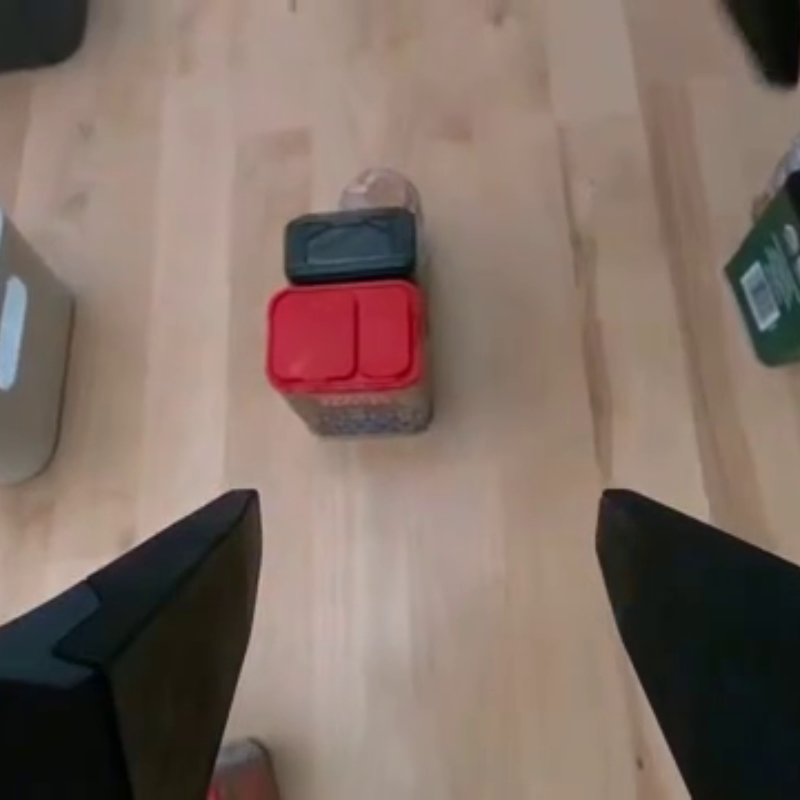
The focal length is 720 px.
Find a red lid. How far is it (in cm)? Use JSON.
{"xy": [345, 325], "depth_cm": 29.8}
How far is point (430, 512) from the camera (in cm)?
35.0
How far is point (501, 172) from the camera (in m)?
0.400
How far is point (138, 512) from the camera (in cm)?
37.3
